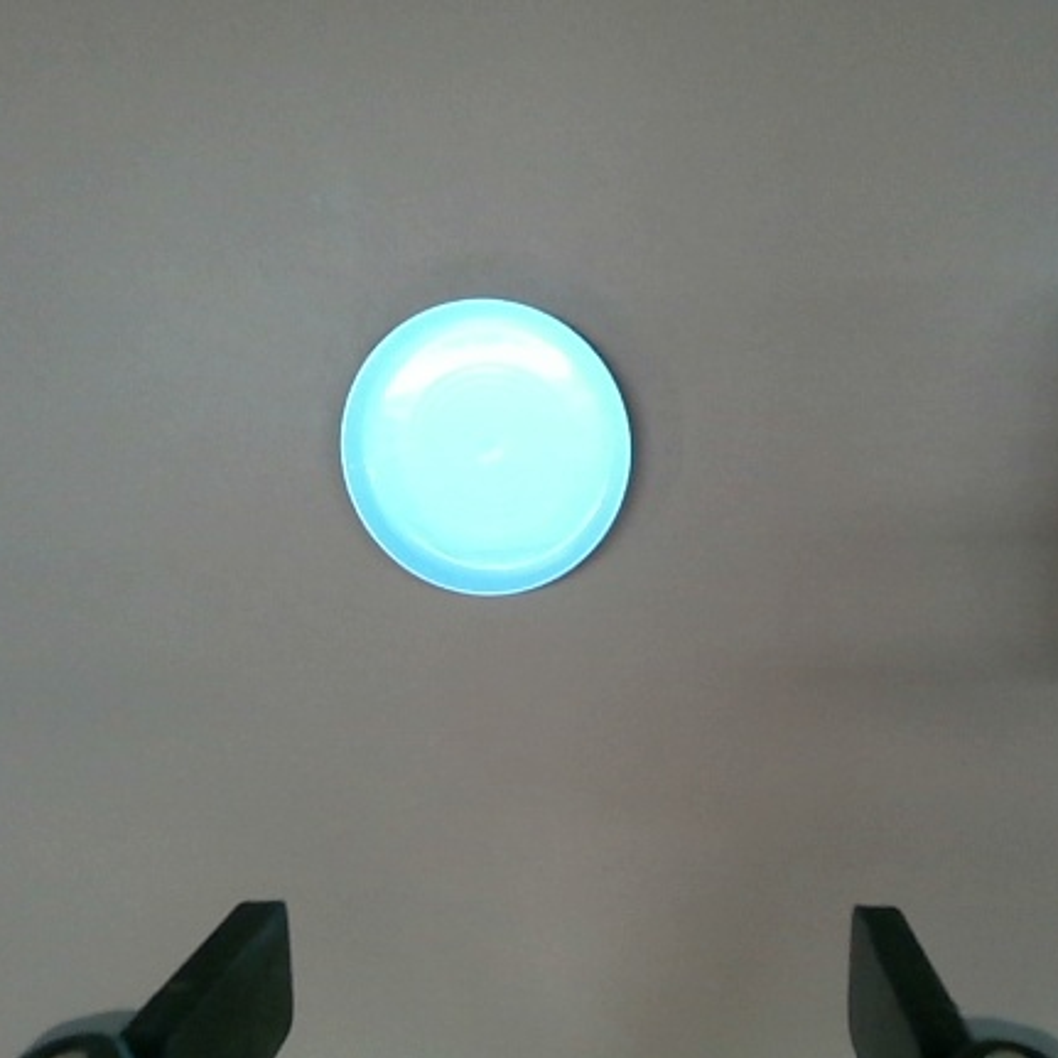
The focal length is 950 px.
To fit around the blue plate at pixel (487, 435), the fingers should spread 7.3 inches.
